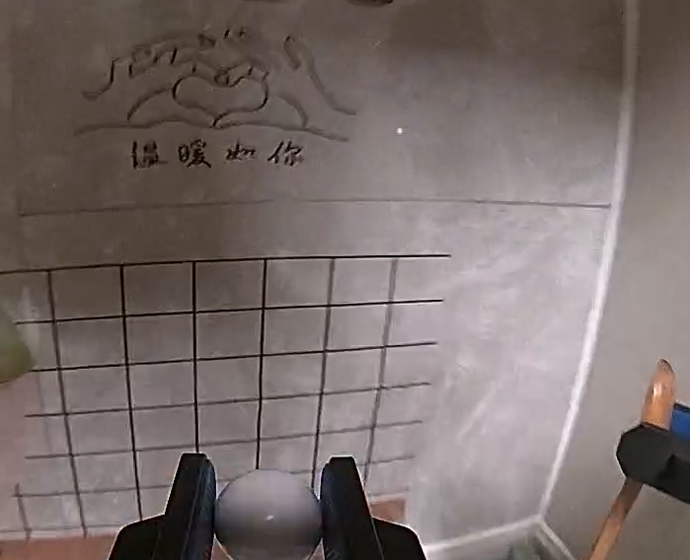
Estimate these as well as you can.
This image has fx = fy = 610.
From the camera's viewpoint, is the spot at pixel (544,435) closer in than the spot at pixel (470,59)? Yes or no?
no
Report the depth value at the spot at pixel (250,406). A rough figure will do.
37 cm
Estimate the distance from the camera to the spot at pixel (318,345). A rough figure will do.
38 cm
